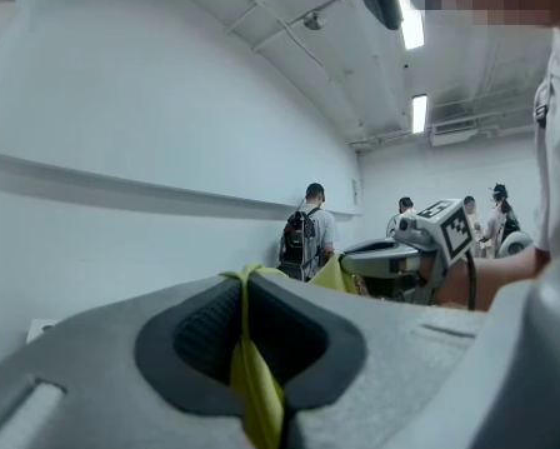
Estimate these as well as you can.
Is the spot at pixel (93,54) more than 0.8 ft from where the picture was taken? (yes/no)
Yes

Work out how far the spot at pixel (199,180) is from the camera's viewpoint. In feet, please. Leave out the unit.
3.3

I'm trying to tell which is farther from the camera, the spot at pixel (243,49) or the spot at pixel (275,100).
spot at pixel (275,100)

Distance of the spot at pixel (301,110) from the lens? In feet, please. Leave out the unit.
6.8

